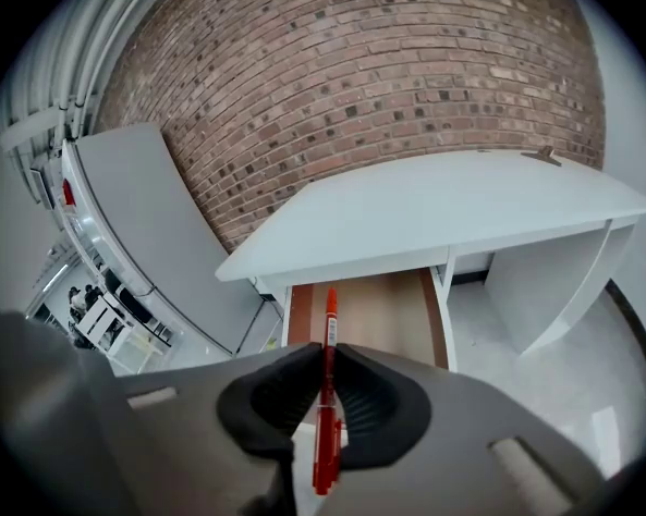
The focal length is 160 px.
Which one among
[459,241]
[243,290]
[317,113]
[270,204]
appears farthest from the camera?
[243,290]

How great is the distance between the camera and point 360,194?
35.4 cm

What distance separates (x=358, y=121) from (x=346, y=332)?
29.59 inches

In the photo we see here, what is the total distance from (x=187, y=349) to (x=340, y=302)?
1670 millimetres

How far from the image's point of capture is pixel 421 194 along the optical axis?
263 millimetres

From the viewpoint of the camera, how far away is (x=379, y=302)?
14.03 inches

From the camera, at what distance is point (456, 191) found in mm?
234

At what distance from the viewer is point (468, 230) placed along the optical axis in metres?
0.152

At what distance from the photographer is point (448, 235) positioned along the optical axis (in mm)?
157

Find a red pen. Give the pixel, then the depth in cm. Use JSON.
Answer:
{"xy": [328, 398], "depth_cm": 9.4}

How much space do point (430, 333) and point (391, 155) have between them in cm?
67.3

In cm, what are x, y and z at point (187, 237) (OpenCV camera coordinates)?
(-79.1, -12.2, 81.1)

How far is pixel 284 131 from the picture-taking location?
24.41 inches

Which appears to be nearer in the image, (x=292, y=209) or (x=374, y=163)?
(x=292, y=209)

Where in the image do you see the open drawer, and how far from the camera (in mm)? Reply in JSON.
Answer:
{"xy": [377, 305], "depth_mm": 354}

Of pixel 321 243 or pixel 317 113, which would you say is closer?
pixel 321 243

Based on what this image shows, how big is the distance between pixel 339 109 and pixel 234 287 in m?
1.207

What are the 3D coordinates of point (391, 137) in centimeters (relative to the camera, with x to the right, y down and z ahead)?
(27.6, -49.4, 55.6)

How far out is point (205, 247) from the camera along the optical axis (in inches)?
36.20
